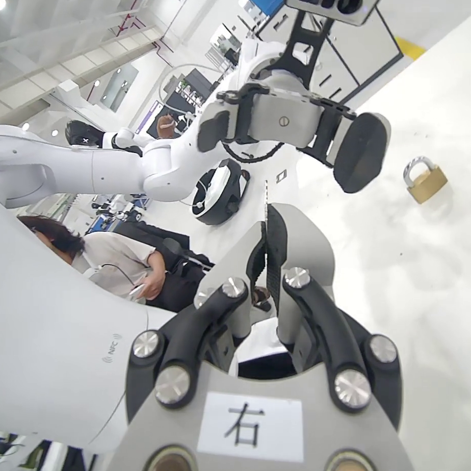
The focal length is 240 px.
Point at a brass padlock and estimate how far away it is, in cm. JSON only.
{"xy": [426, 183], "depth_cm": 29.6}
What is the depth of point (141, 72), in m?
5.05
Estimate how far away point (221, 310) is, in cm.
8.0
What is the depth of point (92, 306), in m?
0.35
